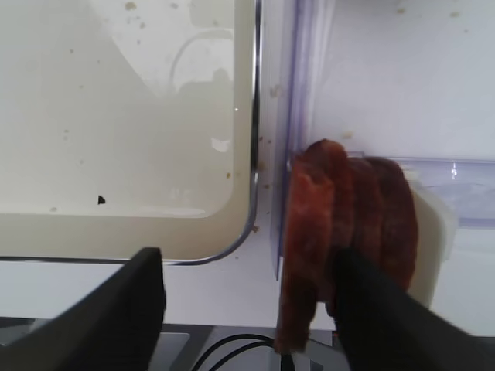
### Fingertips to the tray near (117, 116), what's the distance?
[1] 96 mm
[2] 176 mm
[3] 323 mm
[1]

